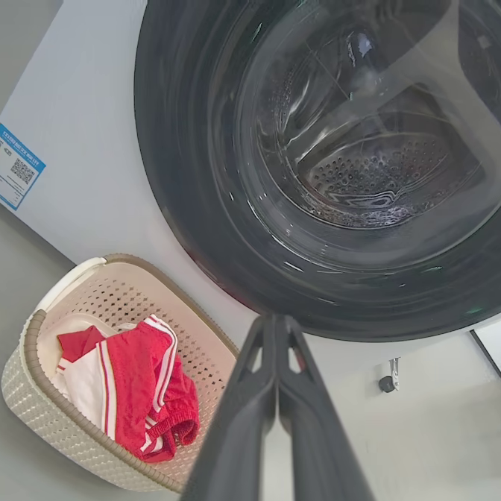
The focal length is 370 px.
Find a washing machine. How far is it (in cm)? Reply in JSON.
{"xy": [383, 166], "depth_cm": 39.5}
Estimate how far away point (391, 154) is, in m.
0.386
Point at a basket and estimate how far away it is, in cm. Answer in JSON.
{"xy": [115, 289], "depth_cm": 48.1}
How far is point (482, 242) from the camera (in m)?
0.381
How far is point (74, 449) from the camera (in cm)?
33.7
